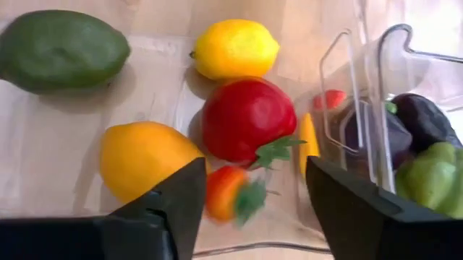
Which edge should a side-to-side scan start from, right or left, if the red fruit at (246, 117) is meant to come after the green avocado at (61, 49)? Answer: left
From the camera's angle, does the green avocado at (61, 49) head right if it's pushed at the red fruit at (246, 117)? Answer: yes
